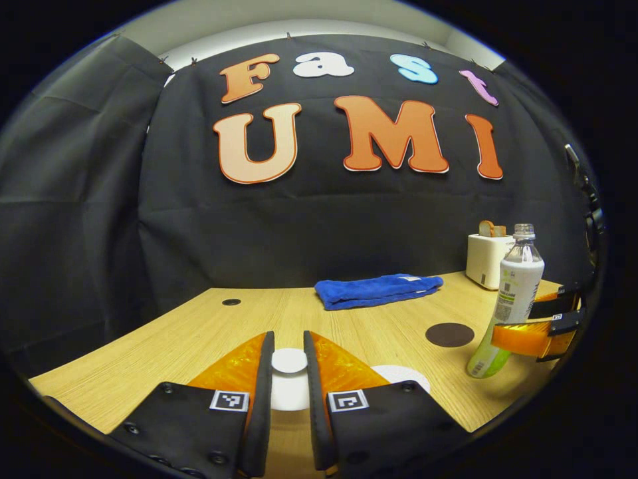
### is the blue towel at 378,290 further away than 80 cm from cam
nope

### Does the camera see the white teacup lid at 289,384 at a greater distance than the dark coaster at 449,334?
nope

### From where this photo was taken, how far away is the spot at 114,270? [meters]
0.428

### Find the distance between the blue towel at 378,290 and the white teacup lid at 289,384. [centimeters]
49.5

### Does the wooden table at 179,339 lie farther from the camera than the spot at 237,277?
nope

